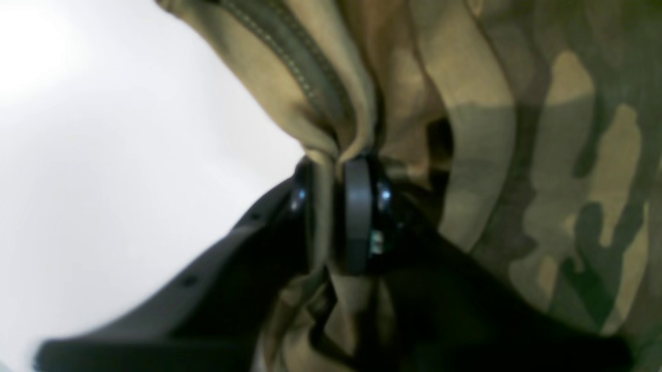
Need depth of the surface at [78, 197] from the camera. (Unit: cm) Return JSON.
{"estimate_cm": 14.6}
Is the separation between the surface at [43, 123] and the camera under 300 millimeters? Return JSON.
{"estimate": true}
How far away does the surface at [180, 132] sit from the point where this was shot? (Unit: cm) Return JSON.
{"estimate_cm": 12.3}
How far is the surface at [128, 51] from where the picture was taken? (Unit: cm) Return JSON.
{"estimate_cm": 11.3}
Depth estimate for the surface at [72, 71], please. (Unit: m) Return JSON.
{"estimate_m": 0.121}
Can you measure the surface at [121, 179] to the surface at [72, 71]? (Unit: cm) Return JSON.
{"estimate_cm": 5.0}
